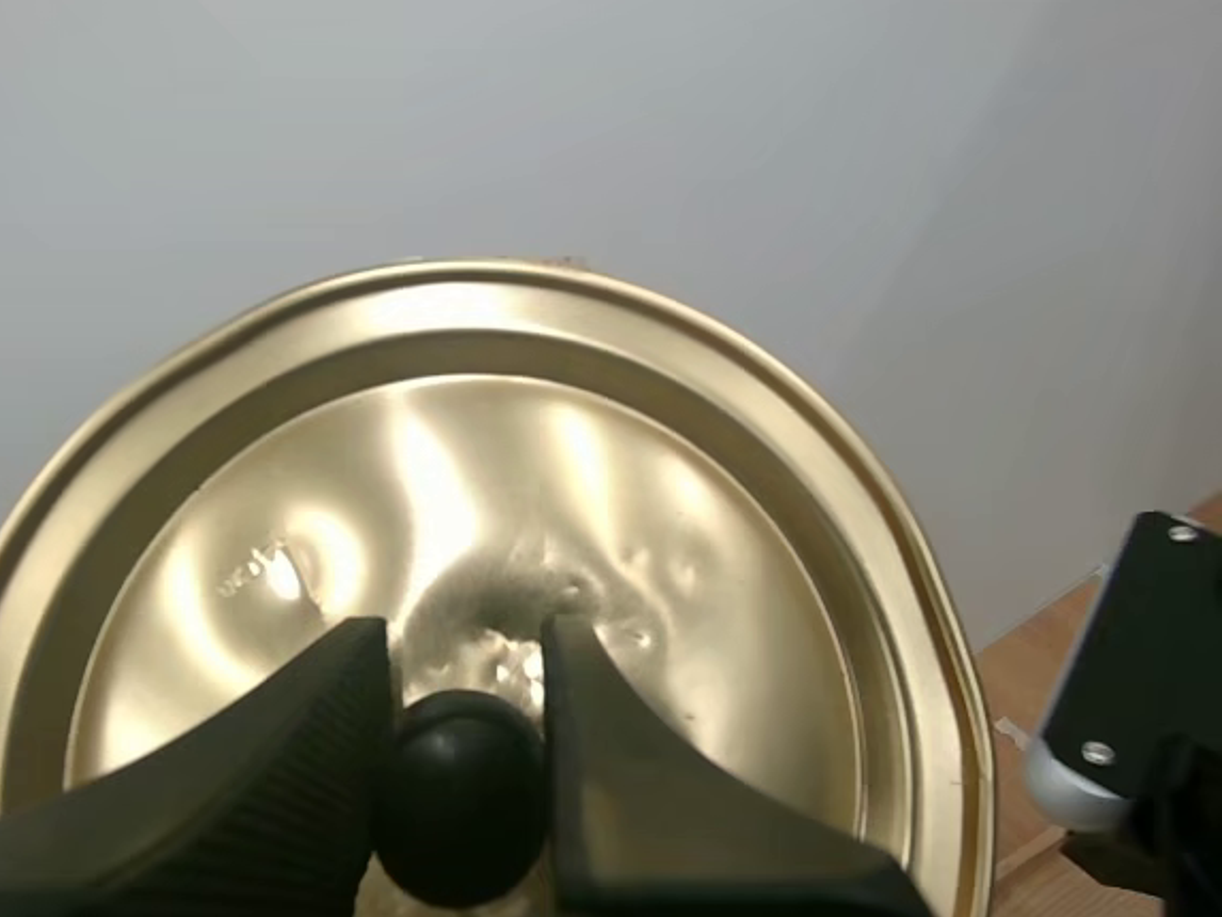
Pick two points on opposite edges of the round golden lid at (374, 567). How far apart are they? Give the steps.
Real span ≈ 15.8 cm
Edge pixels: (2, 528), (961, 629)
Apparent span = √((961 - 2)² + (629 - 528)²) = 964 px
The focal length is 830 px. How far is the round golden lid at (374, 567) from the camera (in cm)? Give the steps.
Distance = focal length × real span / apparent span = 830 × 15.8 / 964 = 13.6 cm
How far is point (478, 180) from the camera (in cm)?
38.2
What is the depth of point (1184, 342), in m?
0.607
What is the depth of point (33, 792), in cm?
13.4
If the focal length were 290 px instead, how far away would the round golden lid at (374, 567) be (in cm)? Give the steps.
Distance = focal length × real span / apparent span = 290 × 15.8 / 964 = 4.8 cm
